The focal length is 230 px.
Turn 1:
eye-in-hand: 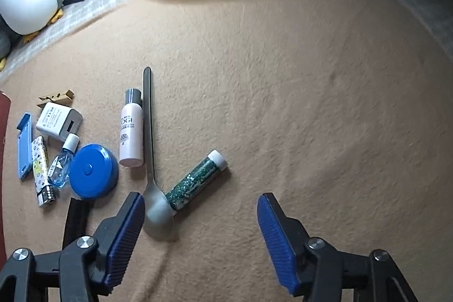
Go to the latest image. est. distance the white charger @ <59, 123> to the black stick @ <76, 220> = 0.100 m
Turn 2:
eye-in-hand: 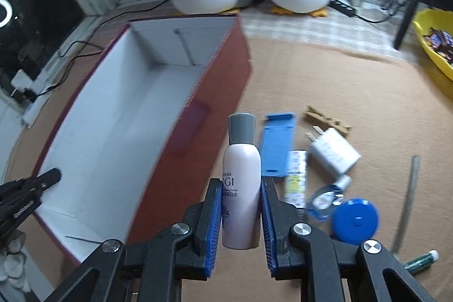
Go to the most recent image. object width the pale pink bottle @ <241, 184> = 0.019 m
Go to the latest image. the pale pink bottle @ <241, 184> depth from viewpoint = 0.107 m
